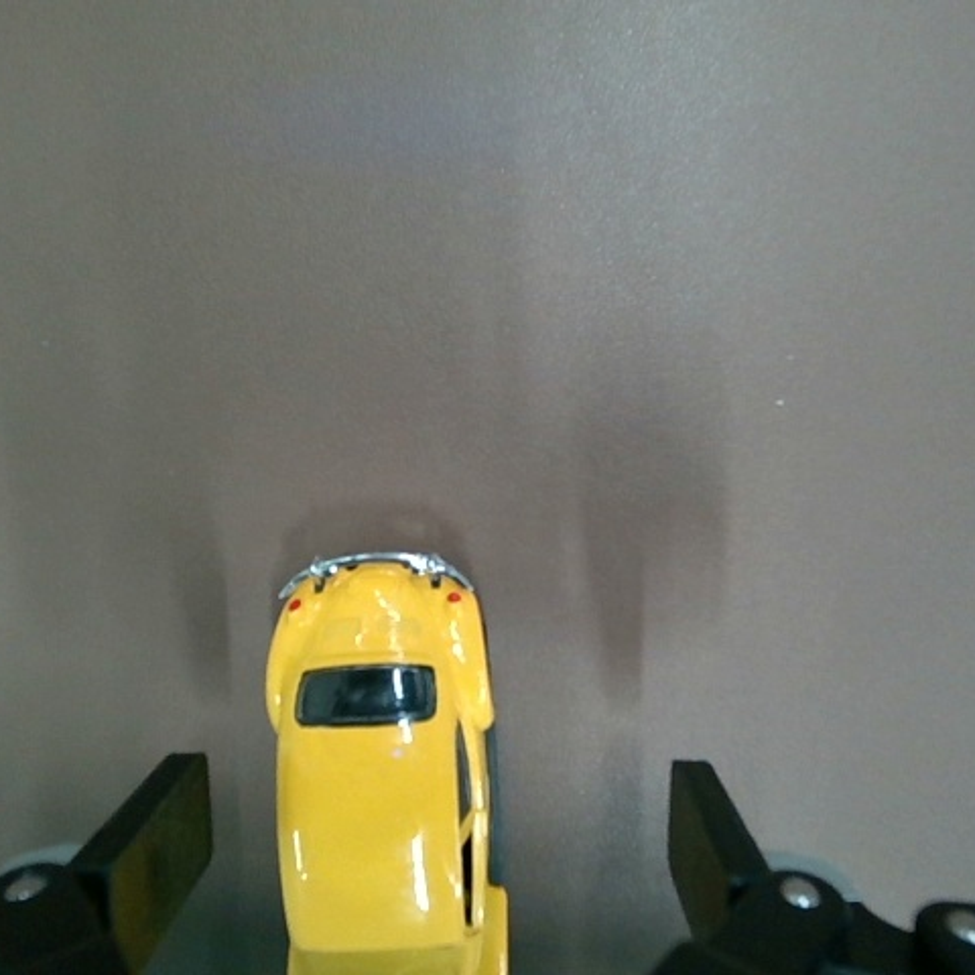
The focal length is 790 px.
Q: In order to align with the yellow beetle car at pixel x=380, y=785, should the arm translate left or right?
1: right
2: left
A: 2: left
